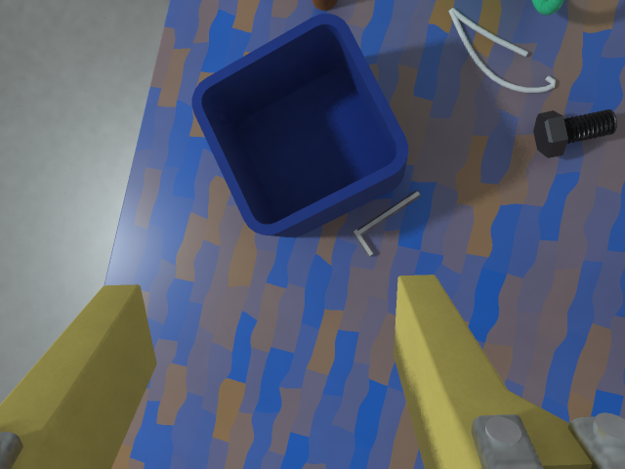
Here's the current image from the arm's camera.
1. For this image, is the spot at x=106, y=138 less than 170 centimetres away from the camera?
yep
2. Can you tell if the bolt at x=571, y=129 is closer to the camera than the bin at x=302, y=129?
yep
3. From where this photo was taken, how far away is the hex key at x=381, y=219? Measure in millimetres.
Close to 387 millimetres.
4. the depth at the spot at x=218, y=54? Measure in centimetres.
I'd say 42 centimetres.
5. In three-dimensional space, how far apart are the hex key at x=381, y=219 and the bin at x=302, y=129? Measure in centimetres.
11 centimetres
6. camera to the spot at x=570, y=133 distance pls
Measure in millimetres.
That's 348 millimetres.
